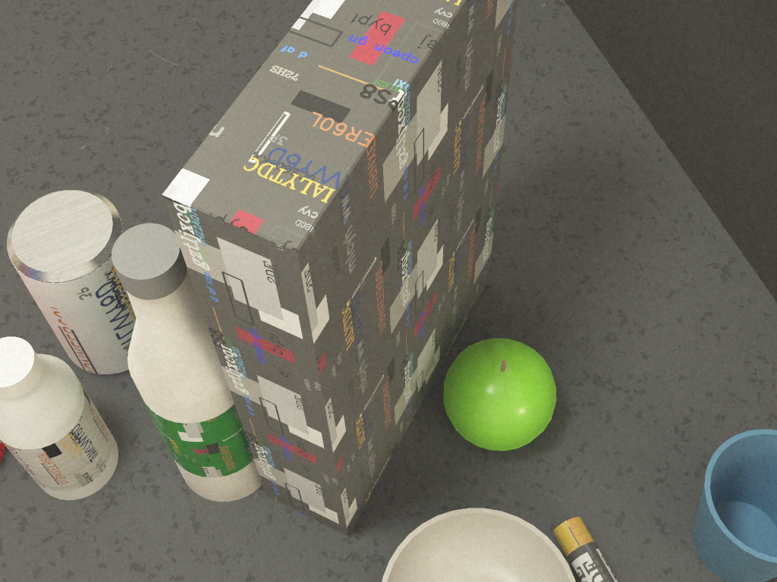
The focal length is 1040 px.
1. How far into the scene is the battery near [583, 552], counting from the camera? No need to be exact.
Around 24in
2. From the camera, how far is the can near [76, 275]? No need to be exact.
Around 23in
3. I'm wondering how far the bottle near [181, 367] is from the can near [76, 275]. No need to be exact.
Around 5in
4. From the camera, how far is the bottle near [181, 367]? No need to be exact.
Around 20in
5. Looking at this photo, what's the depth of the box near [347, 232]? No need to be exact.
Around 16in
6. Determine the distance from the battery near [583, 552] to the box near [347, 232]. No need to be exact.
Around 11in
